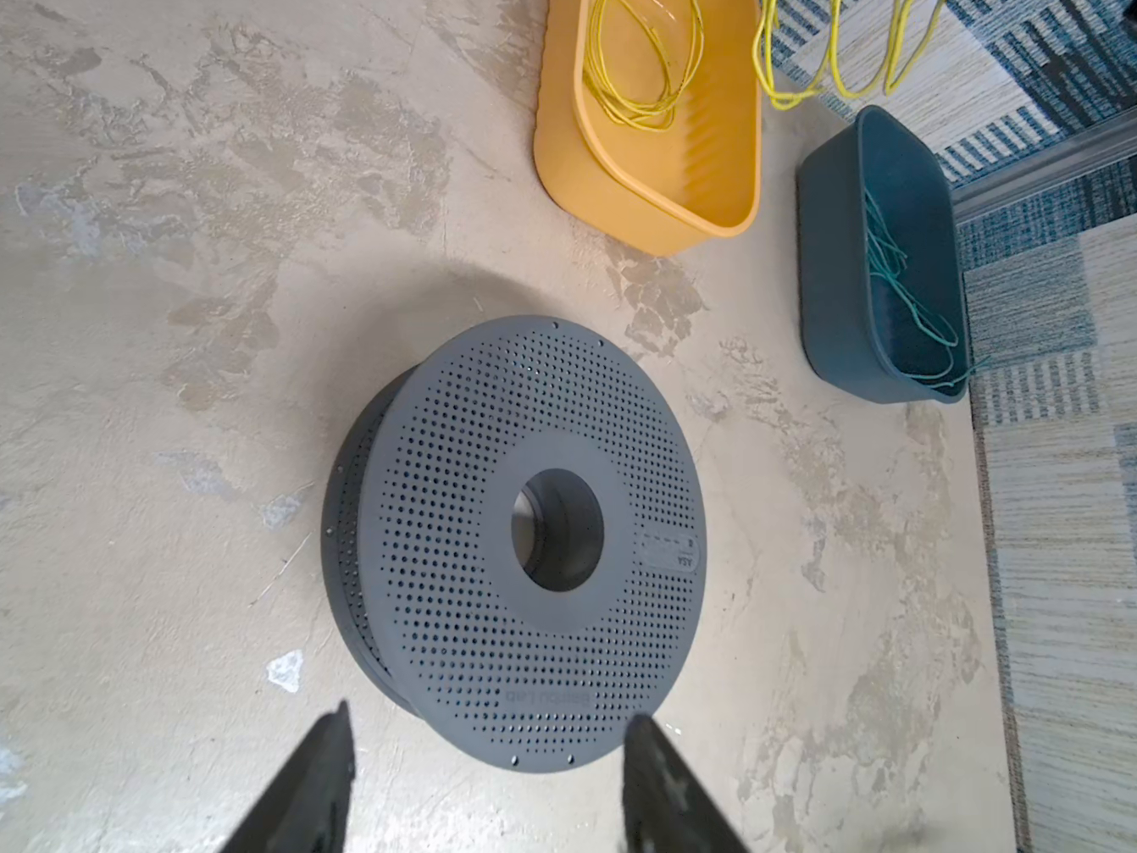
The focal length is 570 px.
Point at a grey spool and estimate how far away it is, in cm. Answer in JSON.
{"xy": [517, 623], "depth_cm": 25.5}
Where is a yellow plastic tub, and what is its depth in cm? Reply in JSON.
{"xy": [686, 164], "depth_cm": 45.7}
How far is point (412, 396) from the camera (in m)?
0.248
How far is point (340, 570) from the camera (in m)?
0.284
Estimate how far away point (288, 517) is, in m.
0.280
